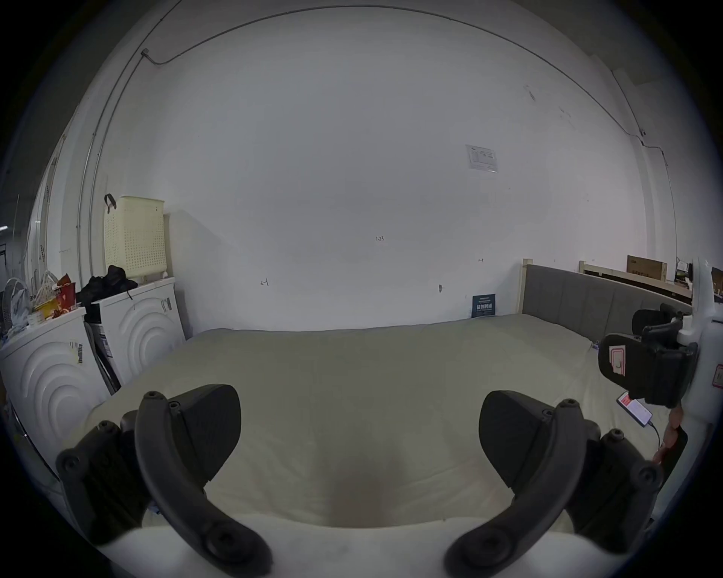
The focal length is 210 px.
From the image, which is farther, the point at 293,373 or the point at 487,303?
the point at 487,303

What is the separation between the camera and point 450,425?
0.421 meters

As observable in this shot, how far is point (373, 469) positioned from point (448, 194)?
1224 millimetres

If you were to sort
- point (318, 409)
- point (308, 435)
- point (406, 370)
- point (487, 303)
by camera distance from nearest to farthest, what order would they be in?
point (308, 435)
point (318, 409)
point (406, 370)
point (487, 303)

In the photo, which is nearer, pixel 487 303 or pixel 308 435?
pixel 308 435

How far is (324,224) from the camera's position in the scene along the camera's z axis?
3.427ft

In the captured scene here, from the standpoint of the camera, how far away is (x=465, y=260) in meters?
1.121

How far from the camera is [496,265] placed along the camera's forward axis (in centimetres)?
113.5

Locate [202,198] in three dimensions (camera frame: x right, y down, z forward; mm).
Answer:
(-952, -542, 963)

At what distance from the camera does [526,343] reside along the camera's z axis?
28.45 inches

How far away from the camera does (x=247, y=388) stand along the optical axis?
0.582 metres

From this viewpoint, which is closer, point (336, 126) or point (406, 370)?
point (406, 370)

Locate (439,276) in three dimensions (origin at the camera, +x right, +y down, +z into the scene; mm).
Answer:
(426, -74, 1130)

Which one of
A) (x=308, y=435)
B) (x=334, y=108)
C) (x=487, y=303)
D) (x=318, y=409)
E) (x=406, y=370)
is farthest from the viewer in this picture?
(x=487, y=303)

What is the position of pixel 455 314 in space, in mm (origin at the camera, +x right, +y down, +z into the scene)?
(550, 147, 1179)

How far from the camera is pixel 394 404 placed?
1.718 feet

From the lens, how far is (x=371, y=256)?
108.9 cm

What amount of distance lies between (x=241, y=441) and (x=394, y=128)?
1.450 meters

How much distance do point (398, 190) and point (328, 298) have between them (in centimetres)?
68.1

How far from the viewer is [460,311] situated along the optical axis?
117.6cm

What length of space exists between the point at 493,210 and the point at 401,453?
1290 mm

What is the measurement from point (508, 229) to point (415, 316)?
31.79 inches

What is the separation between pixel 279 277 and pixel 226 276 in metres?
0.335
